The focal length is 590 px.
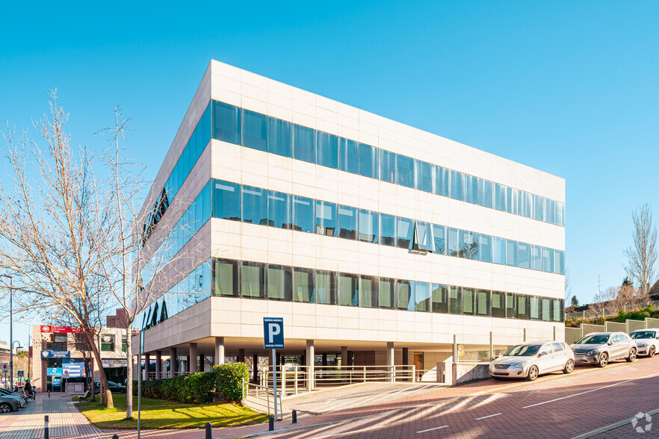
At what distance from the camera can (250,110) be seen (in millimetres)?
29828

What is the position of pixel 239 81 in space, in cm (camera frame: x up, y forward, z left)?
(697, 2956, 453)

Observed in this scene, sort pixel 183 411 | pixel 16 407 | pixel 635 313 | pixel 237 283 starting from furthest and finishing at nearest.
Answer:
pixel 635 313, pixel 16 407, pixel 237 283, pixel 183 411

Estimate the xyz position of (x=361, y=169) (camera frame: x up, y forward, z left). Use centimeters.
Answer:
(293, 3409, -184)

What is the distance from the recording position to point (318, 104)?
32.6 meters

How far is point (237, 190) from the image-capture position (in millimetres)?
28969

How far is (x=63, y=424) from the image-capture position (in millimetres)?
24016

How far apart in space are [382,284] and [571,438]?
2094cm

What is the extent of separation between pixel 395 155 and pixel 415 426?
21.2 metres

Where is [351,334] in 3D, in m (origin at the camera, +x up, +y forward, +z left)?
(-6.42, 32.66, -1.23)

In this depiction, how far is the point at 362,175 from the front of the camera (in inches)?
1342

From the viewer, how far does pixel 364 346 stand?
3822 centimetres

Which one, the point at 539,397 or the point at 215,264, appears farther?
the point at 215,264

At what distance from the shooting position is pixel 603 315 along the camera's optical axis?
58688mm

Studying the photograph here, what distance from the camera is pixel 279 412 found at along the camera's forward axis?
21906 mm

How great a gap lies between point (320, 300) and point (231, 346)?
31.8 ft

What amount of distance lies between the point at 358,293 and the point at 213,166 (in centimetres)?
1095

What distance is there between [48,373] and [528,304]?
192 ft

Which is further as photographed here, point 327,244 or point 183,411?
point 327,244

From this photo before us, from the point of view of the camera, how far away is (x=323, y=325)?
3139 cm

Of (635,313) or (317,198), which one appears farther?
(635,313)

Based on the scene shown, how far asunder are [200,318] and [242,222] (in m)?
5.34

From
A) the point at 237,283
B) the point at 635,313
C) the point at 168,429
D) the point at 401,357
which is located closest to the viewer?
the point at 168,429
